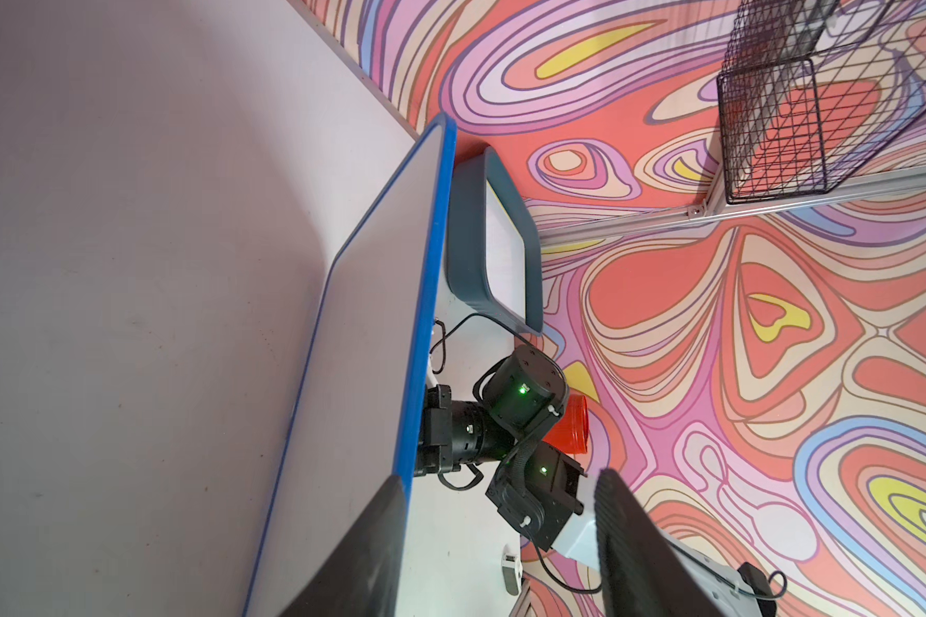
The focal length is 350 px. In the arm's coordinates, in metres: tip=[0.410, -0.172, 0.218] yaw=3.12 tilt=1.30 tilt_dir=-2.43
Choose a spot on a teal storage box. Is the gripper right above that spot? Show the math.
Teal storage box: at (466, 247)
Going straight down, the gripper lands at: (83, 452)
Error right in the image ≈ 0.339 m
Error up in the image ≈ 0.215 m
Image right, in the arm's axes = (cos(yaw), sin(yaw)) = (cos(3.12), sin(3.12)) = (-1.000, 0.022)
Image up, in the arm's axes = (-sin(yaw), cos(yaw)) = (-0.022, -1.000)
Move = error right * image right + error up * image up = 0.339 * (-1.000, 0.022) + 0.215 * (-0.022, -1.000) = (-0.344, -0.208) m
Target = tip + move = (0.410, -0.172) + (-0.344, -0.208) = (0.066, -0.380) m
Distance to move = sqrt((-0.344)^2 + (-0.208)^2) = 0.402 m
Lined up (within 0.02 m)? 0.402 >= 0.02, so no
